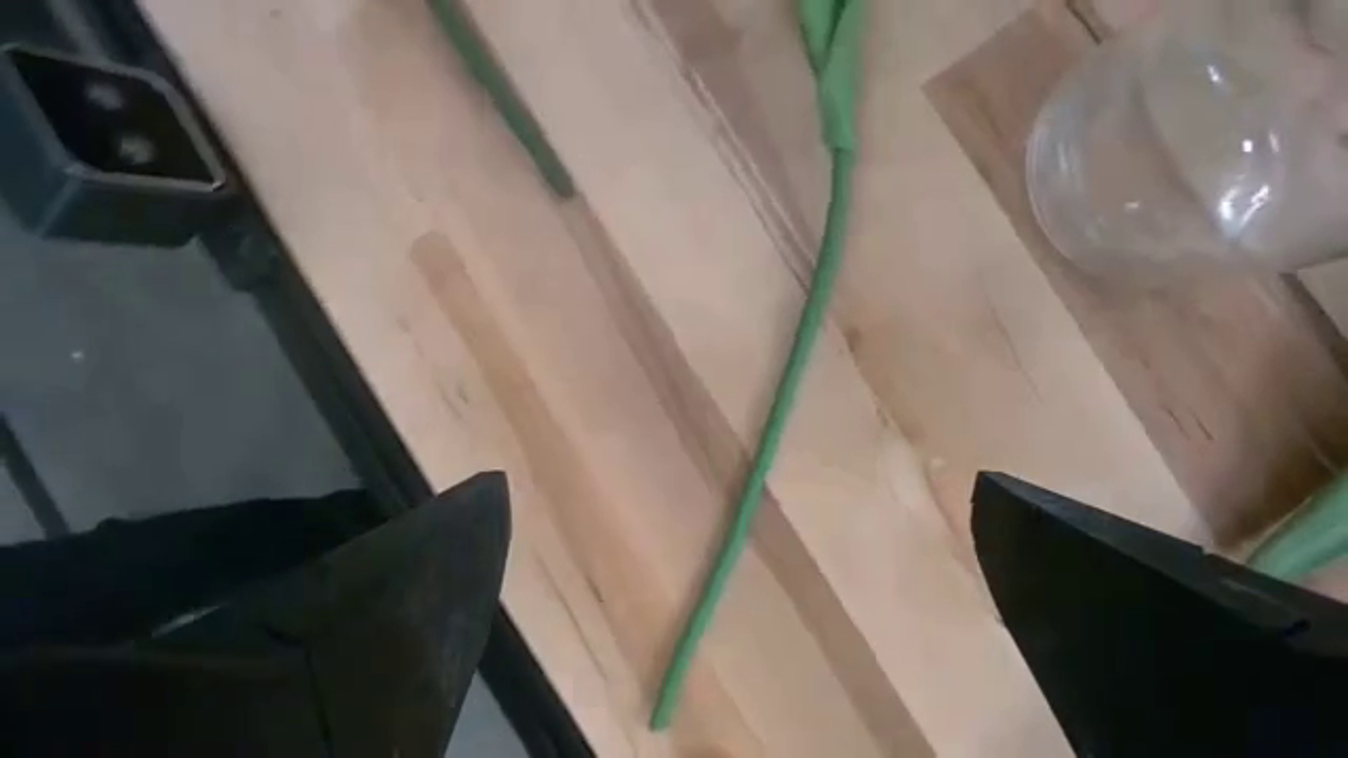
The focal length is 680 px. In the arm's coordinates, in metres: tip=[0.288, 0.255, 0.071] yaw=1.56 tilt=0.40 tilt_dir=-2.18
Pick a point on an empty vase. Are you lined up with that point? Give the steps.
Empty vase: at (1180, 146)
Where the gripper would land: (824, 406)
Offset right in the image ~ 0.079 m
Offset up in the image ~ 0.066 m
Image right, in the arm's axes = (cos(yaw), sin(yaw)) = (cos(1.56), sin(1.56)) = (0.011, 1.000)
Image up, in the arm's axes = (-sin(yaw), cos(yaw)) = (-1.000, 0.011)
Move = offset right * image right + offset up * image up = 0.079 * (0.011, 1.000) + 0.066 * (-1.000, 0.011) = (-0.065, 0.080) m
New position = tip + move = (0.288, 0.255) + (-0.065, 0.080) = (0.223, 0.335) m
Length of the move = sqrt((-0.065)**2 + 0.080**2) = 0.103 m
Lined up (within 0.02 m)? 0.103 >= 0.02, so no
